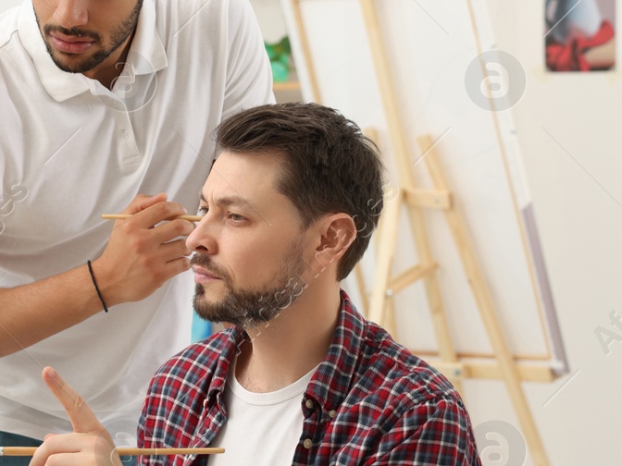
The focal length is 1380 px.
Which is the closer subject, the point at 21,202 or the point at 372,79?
the point at 21,202

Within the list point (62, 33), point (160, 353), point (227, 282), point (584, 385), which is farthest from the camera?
point (584, 385)

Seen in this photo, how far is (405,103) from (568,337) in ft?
5.16

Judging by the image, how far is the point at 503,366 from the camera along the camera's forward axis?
119 inches

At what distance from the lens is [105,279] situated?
1772 mm

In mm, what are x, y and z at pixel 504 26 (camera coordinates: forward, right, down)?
(4322, 606, -646)

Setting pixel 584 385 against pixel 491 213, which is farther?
pixel 584 385

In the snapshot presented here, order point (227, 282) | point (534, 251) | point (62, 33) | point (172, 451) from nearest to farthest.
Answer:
1. point (172, 451)
2. point (227, 282)
3. point (62, 33)
4. point (534, 251)

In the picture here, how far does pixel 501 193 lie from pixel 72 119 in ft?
4.03

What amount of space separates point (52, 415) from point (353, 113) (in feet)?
4.21

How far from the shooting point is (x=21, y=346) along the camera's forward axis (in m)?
1.79

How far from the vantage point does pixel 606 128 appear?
4236 millimetres

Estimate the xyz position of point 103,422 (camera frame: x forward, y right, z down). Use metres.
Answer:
(2.01, -0.30, 0.28)

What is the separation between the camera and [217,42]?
6.70 feet

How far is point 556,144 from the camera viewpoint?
429cm

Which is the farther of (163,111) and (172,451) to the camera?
(163,111)

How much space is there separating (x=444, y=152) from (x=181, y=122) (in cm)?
110

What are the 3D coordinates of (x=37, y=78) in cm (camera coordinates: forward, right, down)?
(189, -37, -21)

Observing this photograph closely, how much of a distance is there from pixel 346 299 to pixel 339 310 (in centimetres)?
1

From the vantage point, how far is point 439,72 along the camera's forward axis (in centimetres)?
290

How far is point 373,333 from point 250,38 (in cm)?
74

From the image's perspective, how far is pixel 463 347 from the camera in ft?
10.3

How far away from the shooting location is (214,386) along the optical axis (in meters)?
1.52
